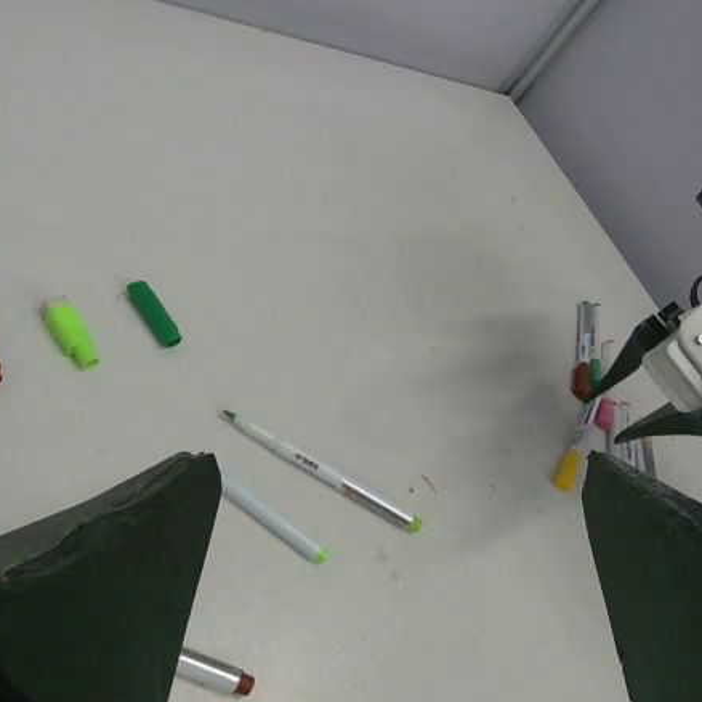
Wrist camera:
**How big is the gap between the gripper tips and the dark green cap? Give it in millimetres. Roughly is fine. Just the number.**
259

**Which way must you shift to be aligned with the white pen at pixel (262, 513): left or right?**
left

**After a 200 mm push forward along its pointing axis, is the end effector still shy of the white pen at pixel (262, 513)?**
No

